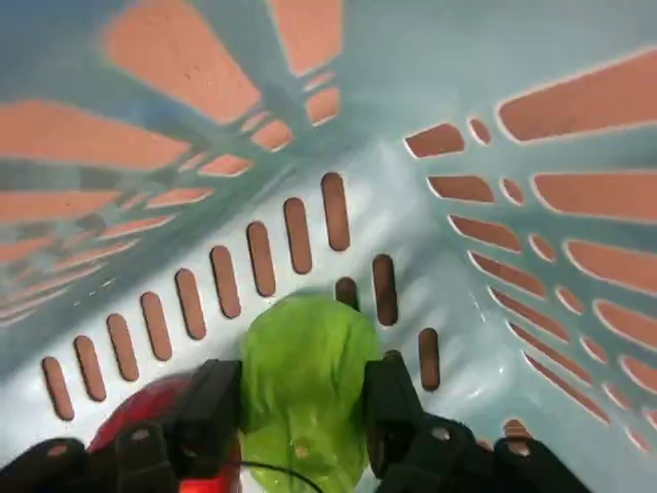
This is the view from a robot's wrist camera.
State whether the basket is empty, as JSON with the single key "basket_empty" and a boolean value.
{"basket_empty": false}
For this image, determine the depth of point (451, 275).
approx. 201 millimeters
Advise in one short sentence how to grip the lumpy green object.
Hold it gently from both sides, as its uneven surface could make it slip.
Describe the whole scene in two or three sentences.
The camera looks into a pale teal plastic basket with slots and holes cut through it, and an orange-brown colour shows through the openings. A shiny, lumpy green object sits between two black gripper fingers. A glossy red object is partly hidden behind the left finger.
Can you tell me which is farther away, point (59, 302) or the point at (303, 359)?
point (59, 302)
